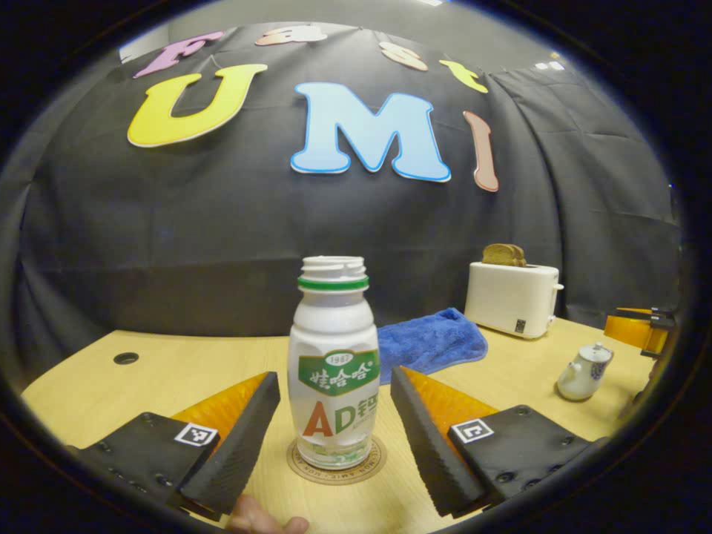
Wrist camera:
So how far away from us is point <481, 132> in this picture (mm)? Its depth is about 575 millimeters.
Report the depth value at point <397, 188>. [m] I'd estimate 0.490 meters.
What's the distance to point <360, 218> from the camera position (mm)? Roughly 477 millimeters from the viewpoint.
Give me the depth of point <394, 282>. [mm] Approximately 529 millimeters.
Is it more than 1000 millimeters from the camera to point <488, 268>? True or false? false
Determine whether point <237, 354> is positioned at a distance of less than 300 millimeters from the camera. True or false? false
